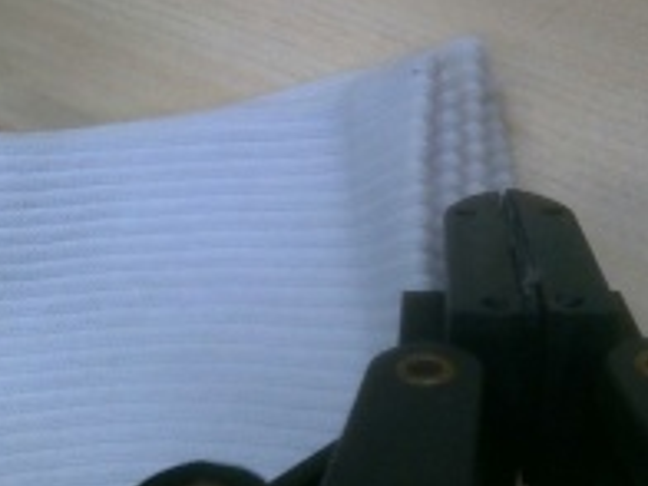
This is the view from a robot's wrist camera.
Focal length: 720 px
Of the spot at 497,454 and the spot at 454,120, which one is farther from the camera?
The spot at 454,120
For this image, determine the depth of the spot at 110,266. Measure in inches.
Around 4.8 inches
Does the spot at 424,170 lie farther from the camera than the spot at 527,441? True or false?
True
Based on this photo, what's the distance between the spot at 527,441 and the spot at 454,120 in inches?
Around 2.0 inches
